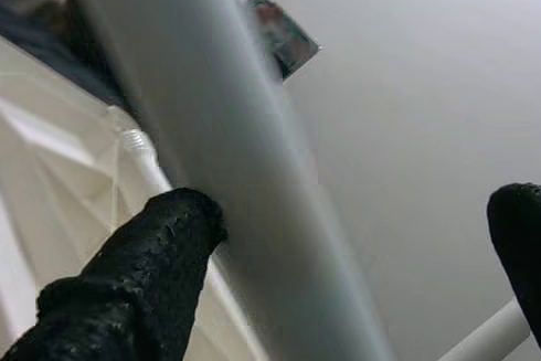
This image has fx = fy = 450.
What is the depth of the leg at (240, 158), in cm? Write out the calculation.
Physical span ~ 2.6 cm
Endpoints: (189, 185), (296, 131)
Span in the image = sqrt((296 - 189)**2 + (185 - 131)**2) = 120 px
Distance = focal length * physical span / span in the image = 450 * 2.6 / 120 = 9.8 cm
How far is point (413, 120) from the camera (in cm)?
87.9
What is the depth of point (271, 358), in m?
0.110
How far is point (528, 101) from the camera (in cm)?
83.8
